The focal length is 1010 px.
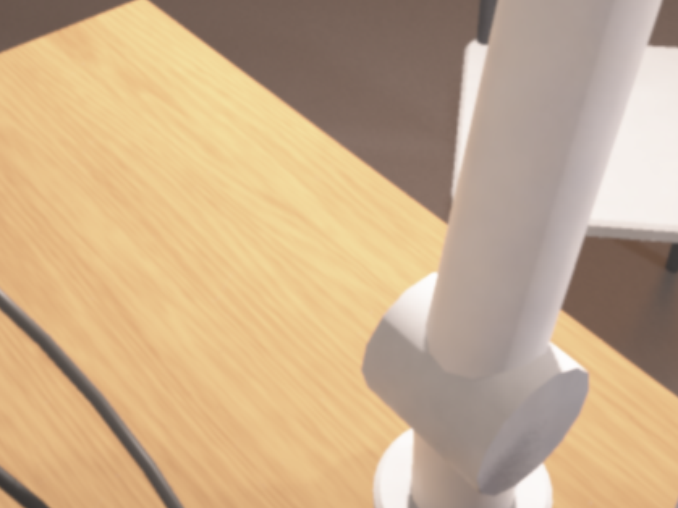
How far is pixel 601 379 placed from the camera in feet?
2.269

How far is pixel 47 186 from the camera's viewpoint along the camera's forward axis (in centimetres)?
85.3

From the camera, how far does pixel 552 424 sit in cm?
51.0

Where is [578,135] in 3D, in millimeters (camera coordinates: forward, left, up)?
(398, -95, 47)

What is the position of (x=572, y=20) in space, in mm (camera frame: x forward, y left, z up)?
(369, -86, 86)

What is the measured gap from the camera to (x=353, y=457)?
0.654 m

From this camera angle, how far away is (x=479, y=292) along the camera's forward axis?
454mm

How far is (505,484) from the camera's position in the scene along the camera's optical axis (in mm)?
513

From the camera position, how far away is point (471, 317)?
0.464 m

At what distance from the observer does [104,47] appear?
0.999m

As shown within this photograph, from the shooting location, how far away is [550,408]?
0.496 meters
